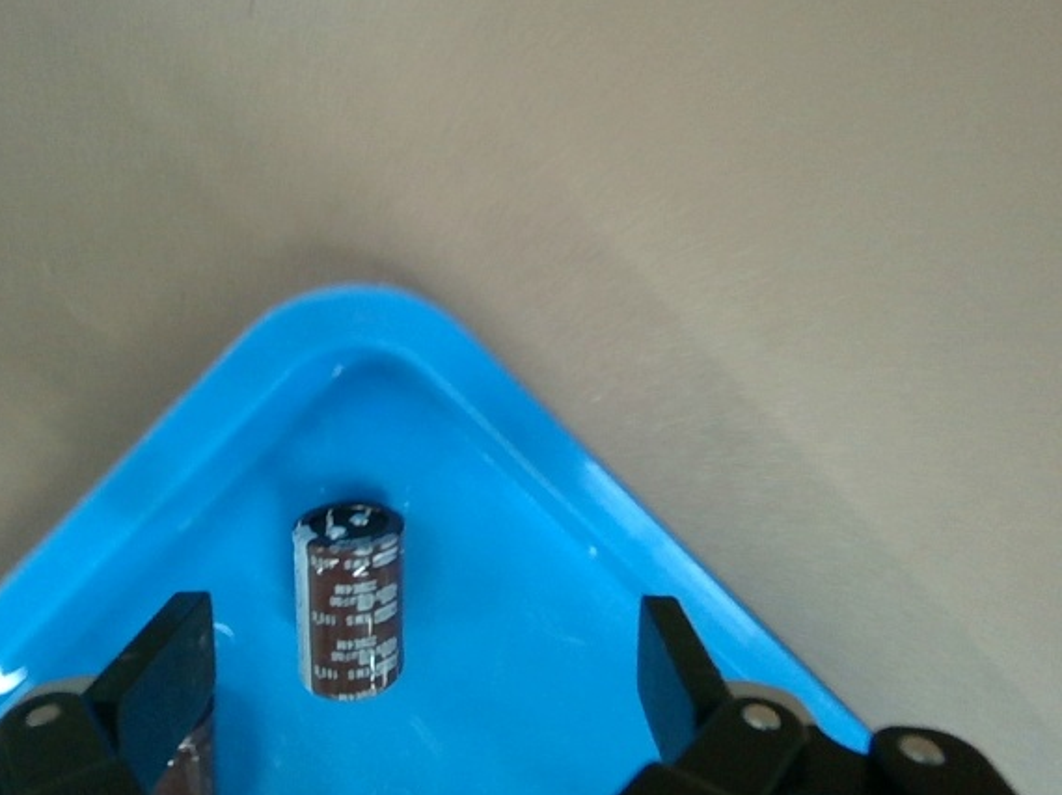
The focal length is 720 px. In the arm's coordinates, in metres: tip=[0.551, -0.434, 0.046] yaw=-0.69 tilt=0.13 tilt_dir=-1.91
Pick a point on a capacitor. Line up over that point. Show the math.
Capacitor: at (347, 544)
Spot straight below the gripper: (429, 542)
Gap right in the picture ≈ -0.019 m
Gap up in the picture ≈ 0.014 m
Picture right, in the arm's axes = (cos(yaw), sin(yaw)) = (cos(-0.69), sin(-0.69)) = (0.771, -0.637)
Picture up, in the arm's axes = (-sin(yaw), cos(yaw)) = (0.637, 0.771)
Move = gap right · picture right + gap up · picture up = -0.019 · (0.771, -0.637) + 0.014 · (0.637, 0.771) = (-0.006, 0.023) m
New position = tip + move = (0.551, -0.434) + (-0.006, 0.023) = (0.545, -0.411) m
Length of the move = √((-0.006)² + 0.023²) = 0.024 m
Lined up before the move (within 0.02 m)? 0.024 ≥ 0.02, so no
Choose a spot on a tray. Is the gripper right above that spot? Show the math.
Tray: at (356, 391)
Spot straight below the gripper: (429, 542)
Gap right in the picture ≈ -0.018 m
Gap up in the picture ≈ 0.046 m
Picture right, in the arm's axes = (cos(yaw), sin(yaw)) = (cos(-0.69), sin(-0.69)) = (0.771, -0.637)
Picture up, in the arm's axes = (-sin(yaw), cos(yaw)) = (0.637, 0.771)
Move = gap right · picture right + gap up · picture up = -0.018 · (0.771, -0.637) + 0.046 · (0.637, 0.771) = (0.015, 0.047) m
New position = tip + move = (0.551, -0.434) + (0.015, 0.047) = (0.566, -0.387) m
Length of the move = √(0.015² + 0.047²) = 0.049 m
Lined up (within 0.02 m)? 0.049 ≥ 0.02, so no
